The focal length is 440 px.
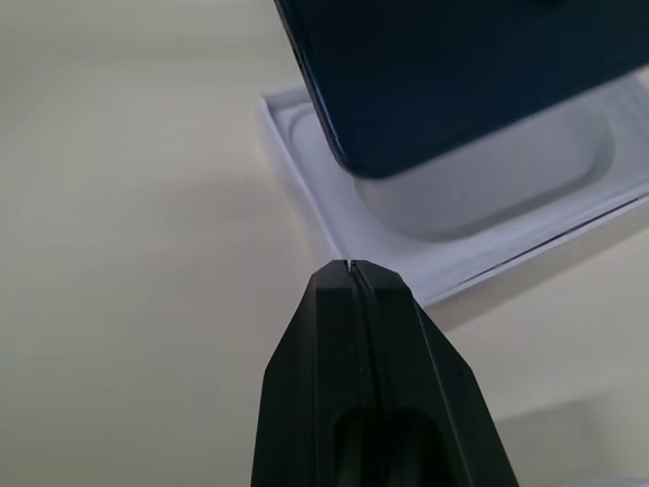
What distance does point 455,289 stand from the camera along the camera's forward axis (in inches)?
6.40

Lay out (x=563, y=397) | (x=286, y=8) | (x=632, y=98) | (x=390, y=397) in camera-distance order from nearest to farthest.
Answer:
(x=390, y=397), (x=286, y=8), (x=563, y=397), (x=632, y=98)

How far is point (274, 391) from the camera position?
0.209 feet

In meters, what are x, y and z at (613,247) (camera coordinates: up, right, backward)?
(-0.002, 0.120, -0.185)

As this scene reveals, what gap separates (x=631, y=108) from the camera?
0.224 metres

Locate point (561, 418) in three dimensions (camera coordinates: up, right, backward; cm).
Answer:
(-6.0, 8.1, -15.2)

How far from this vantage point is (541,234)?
180 mm

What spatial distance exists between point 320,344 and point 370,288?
0.017 metres

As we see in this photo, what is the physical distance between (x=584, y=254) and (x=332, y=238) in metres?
0.105

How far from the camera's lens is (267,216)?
0.161 metres

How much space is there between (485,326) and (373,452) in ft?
0.359

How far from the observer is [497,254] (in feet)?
0.566

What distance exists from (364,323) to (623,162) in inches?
7.71

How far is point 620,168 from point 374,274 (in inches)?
7.03

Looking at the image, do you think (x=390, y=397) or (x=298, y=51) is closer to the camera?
(x=390, y=397)

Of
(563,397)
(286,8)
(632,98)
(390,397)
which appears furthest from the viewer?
(632,98)

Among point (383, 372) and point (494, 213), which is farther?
point (494, 213)

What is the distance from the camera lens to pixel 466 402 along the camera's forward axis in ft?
0.203

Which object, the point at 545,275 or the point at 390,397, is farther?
the point at 545,275

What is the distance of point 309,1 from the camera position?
0.108 m

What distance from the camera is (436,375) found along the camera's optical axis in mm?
64

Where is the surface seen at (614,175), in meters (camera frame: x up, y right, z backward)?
(0.031, 0.132, -0.202)

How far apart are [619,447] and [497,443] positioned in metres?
0.128
